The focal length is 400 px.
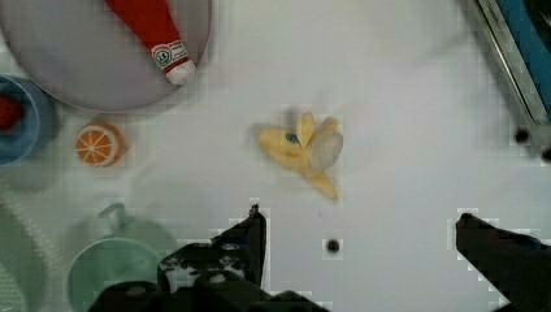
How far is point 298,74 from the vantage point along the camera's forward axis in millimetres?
506

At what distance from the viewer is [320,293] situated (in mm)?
478

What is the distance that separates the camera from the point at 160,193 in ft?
1.630

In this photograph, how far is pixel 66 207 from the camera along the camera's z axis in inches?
19.74

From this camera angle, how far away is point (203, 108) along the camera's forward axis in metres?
0.501

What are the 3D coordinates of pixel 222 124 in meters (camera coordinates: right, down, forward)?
(-0.074, -0.033, 0.501)

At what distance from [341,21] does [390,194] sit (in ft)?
0.746

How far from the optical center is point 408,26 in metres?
0.514

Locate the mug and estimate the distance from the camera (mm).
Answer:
(111,269), 479 mm

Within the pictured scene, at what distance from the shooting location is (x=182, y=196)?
495 millimetres

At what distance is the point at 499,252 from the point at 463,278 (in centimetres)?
38.0

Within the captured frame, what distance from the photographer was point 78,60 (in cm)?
47.0

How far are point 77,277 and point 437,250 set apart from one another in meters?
0.415

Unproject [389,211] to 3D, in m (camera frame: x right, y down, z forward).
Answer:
(0.130, 0.073, 0.484)

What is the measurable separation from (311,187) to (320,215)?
1.38 inches

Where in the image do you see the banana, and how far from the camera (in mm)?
[302,152], 483 mm
